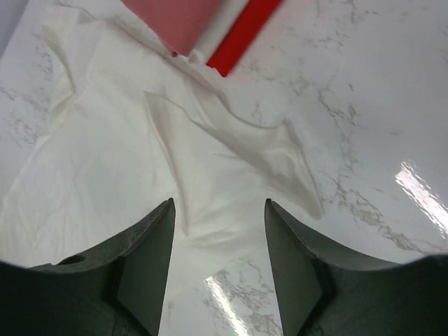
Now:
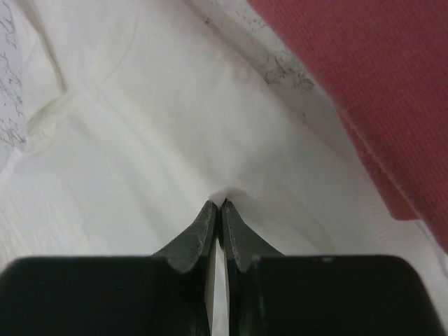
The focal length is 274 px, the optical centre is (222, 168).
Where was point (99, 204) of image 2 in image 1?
[87, 155]
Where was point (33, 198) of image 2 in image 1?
[42, 175]
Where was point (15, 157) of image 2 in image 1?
[35, 149]
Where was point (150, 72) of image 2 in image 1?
[118, 67]
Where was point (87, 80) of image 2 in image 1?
[88, 82]
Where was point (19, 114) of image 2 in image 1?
[44, 120]
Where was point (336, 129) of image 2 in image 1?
[187, 66]
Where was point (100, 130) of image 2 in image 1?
[92, 107]
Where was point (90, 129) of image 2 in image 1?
[86, 108]
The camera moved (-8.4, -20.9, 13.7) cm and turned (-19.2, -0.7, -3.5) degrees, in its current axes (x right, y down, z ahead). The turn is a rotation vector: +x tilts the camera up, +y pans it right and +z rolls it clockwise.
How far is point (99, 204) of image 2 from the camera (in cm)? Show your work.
In image 1: (87, 155)
Lens distortion: small
Without the rotation = (87, 155) rotated by (19.2, 0.7, 3.5) degrees = (84, 49)
Disparity in y = 49 - 204 = -155 px
Pixels from centre = 49 - 168 = -119 px
Depth = (focal length * move down - pixels from centre * move ahead) / disparity = (274 * (-20.9) - (-119) * 13.7) / (-155) = (-5726.6 - (-1630.3)) / (-155) = -4096.3 / (-155) = 26.4 cm
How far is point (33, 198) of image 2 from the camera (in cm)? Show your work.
In image 1: (42, 175)
Lens distortion: small
Without the rotation = (42, 175) rotated by (19.2, 0.7, 3.5) degrees = (40, 69)
Disparity in y = 69 - 198 = -129 px
Pixels from centre = 69 - 168 = -99 px
Depth = (focal length * move down - pixels from centre * move ahead) / disparity = (274 * (-20.9) - (-99) * 13.7) / (-129) = (-5726.6 - (-1356.3)) / (-129) = -4370.3 / (-129) = 33.9 cm
